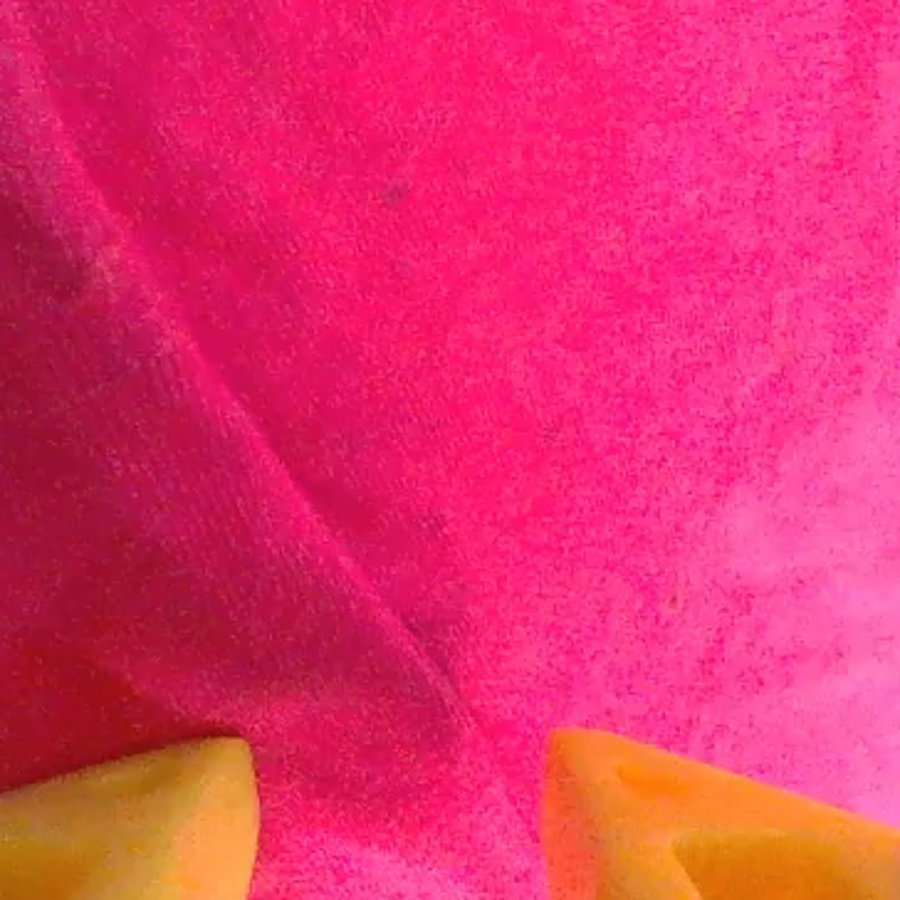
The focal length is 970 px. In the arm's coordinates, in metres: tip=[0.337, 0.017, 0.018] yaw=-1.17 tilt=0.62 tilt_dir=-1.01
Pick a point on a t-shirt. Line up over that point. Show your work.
T-shirt: pixel (557, 196)
Spot straight below the gripper: (384, 784)
Error right in the picture ~ 0.025 m
Error up in the picture ~ 0.052 m
Picture right, in the arm's axes = (cos(yaw), sin(yaw)) = (cos(-1.17), sin(-1.17)) = (0.390, -0.921)
Picture up, in the arm's axes = (-sin(yaw), cos(yaw)) = (0.921, 0.390)
Move = error right * picture right + error up * picture up = 0.025 * (0.390, -0.921) + 0.052 * (0.921, 0.390) = (0.058, -0.003) m
Goal = tip + move = (0.337, 0.017) + (0.058, -0.003) = (0.395, 0.014) m
Length of the move = sqrt(0.058**2 + (-0.003)**2) = 0.058 m
Lined up already (within 0.02 m)? 0.058 >= 0.02, so no
